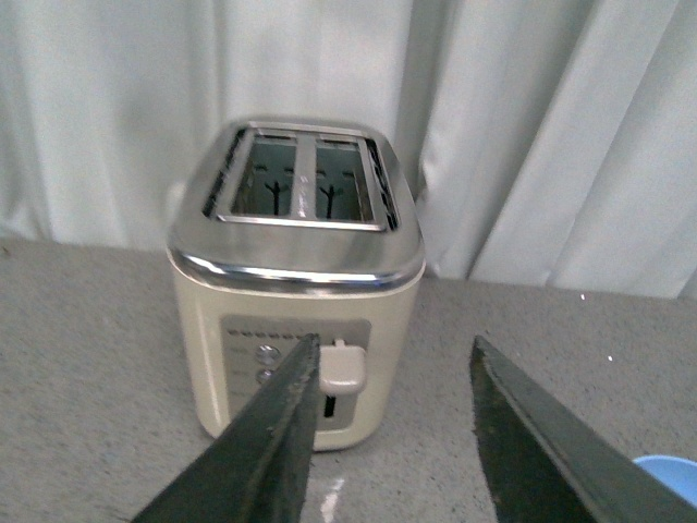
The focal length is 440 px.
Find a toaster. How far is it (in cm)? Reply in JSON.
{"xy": [294, 240], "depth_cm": 24.0}
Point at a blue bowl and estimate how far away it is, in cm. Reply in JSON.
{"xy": [676, 473], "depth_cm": 30.5}
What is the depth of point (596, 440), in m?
0.068
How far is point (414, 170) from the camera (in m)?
0.468
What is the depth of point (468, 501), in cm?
32.0
